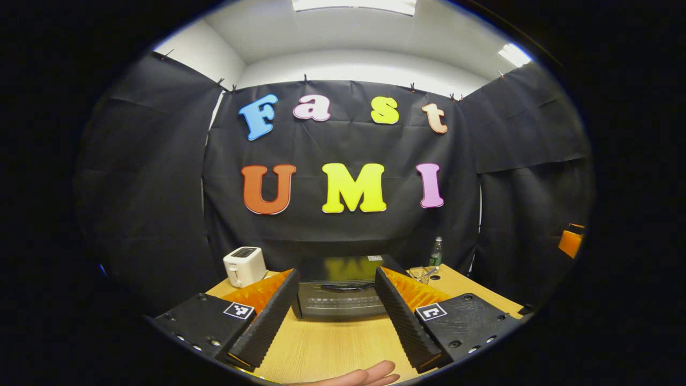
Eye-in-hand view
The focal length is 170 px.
Q: More than 220 centimetres between the camera and the spot at pixel (265,128)? Answer in JSON.
A: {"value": false}
Q: Which is closest to the camera between the spot at pixel (419,126) and the spot at pixel (257,264)? Answer in JSON.
A: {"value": "spot at pixel (257,264)"}
Q: How far apart, point to point, are the spot at pixel (323,204) and the spot at pixel (419,126), in cm? Answer in JSON.
A: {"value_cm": 83.3}
Q: how far apart the spot at pixel (422,94) and the spot at pixel (257,264)
(in cm) Answer in JSON.
A: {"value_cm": 163.2}
Q: Give me the depth of the spot at pixel (422,94). (in cm) Answer in JSON.
A: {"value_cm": 99.8}
Q: Find the distance between the spot at pixel (303,317) and the camera. (in cm) Answer in JSON.
A: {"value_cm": 38.6}
Q: Checking: how far is the spot at pixel (265,128) from the spot at pixel (303,317), in cm? Answer in JSON.
A: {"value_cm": 107.4}
